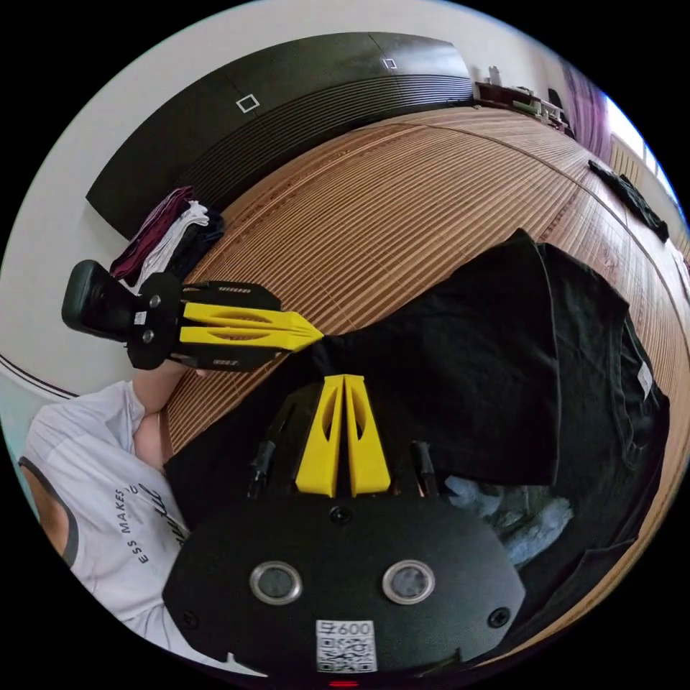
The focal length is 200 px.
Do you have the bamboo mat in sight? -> yes
